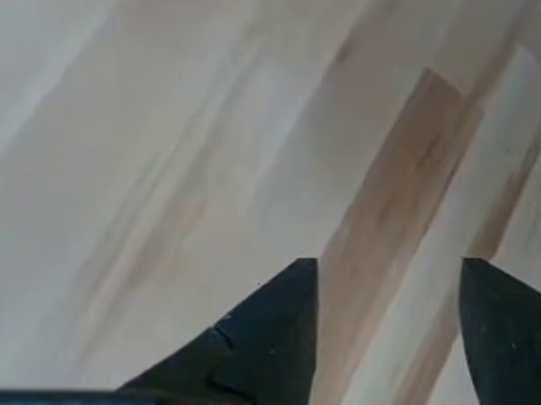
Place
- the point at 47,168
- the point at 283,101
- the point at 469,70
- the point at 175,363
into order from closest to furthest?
the point at 175,363
the point at 47,168
the point at 283,101
the point at 469,70

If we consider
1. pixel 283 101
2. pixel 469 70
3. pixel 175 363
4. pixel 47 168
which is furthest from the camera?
pixel 469 70

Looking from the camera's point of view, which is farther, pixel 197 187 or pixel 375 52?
pixel 375 52

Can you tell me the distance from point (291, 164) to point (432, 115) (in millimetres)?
83

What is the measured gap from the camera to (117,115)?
23.9cm

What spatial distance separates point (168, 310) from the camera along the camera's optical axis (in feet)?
0.796

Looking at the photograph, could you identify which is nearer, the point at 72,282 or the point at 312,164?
the point at 72,282

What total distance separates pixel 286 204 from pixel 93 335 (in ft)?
0.319

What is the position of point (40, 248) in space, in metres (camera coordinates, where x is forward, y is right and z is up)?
(0.230, -0.089, -0.018)

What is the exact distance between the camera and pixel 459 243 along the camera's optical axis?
0.286 meters

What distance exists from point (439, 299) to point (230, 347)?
0.232 meters

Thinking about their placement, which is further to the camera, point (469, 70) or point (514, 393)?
point (469, 70)

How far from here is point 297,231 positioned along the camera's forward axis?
26.0cm

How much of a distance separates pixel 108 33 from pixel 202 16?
0.133 ft

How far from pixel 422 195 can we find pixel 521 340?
0.212m

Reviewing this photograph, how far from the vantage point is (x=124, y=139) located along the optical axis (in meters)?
0.240

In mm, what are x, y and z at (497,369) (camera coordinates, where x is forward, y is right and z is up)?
(82, 35, -26)

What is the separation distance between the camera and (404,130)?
0.278 metres

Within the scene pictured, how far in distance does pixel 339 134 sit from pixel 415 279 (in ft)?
0.273

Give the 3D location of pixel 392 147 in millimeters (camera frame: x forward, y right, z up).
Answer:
(276, 62, 28)

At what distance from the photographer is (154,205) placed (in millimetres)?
242

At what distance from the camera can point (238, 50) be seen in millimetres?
255

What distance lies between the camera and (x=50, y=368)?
0.753 ft
